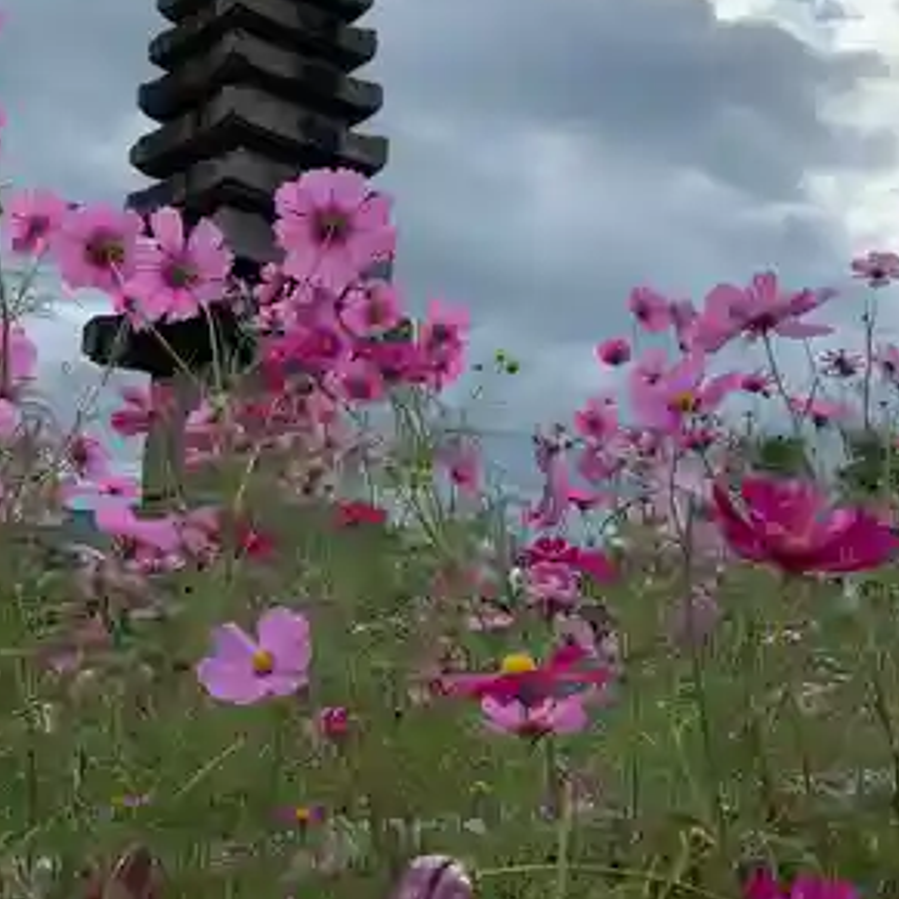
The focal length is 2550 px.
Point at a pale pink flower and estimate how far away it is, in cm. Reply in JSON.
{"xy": [332, 227], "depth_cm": 134.5}
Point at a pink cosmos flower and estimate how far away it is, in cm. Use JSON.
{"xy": [529, 678], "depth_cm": 119.4}
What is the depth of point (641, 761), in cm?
128.1
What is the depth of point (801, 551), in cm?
115.7
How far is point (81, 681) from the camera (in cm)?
126.6
